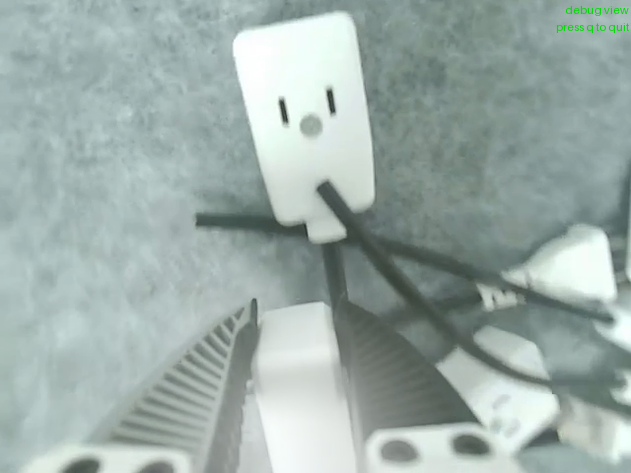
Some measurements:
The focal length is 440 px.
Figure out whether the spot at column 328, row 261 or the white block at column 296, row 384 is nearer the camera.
The white block at column 296, row 384.
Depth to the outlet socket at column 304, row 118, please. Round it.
11 centimetres.
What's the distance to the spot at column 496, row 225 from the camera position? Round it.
15 centimetres.
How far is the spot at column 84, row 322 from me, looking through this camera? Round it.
15 centimetres.
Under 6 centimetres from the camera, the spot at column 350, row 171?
No.
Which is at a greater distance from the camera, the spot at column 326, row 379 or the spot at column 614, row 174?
The spot at column 614, row 174.
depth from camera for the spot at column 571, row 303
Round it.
14 centimetres.
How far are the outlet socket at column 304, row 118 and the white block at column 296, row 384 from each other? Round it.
7 centimetres.
